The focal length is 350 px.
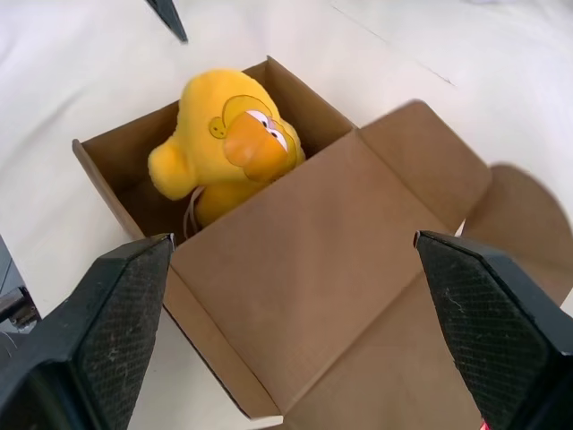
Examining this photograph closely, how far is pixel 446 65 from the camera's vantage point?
1.210 feet

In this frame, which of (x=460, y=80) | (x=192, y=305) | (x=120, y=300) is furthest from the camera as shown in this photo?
(x=460, y=80)

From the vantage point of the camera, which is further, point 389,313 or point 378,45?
point 378,45

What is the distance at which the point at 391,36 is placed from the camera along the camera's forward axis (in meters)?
0.394

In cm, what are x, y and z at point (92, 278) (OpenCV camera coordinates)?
(-3.7, 1.3, 6.9)

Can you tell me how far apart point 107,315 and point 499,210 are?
236 millimetres

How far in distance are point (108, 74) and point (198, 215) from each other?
0.199m

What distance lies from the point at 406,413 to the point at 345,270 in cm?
7.8

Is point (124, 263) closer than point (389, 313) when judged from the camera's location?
Yes

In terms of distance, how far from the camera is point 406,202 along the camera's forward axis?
22.6 centimetres

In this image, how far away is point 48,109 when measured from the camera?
306 mm

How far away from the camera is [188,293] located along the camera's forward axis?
170mm

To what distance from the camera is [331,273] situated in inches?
7.82

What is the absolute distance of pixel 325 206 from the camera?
21.0 centimetres

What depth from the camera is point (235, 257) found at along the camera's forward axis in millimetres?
184

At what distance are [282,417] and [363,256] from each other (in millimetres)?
95

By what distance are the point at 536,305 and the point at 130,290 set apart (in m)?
0.077

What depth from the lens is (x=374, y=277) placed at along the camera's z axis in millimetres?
204

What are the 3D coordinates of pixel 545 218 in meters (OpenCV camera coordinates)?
(0.162, 0.003, 0.215)

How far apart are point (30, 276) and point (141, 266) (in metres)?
0.200

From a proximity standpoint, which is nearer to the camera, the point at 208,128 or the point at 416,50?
the point at 208,128

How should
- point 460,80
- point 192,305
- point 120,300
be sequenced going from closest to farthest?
point 120,300
point 192,305
point 460,80

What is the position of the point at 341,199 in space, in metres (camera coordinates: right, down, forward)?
(0.036, -0.009, 0.214)
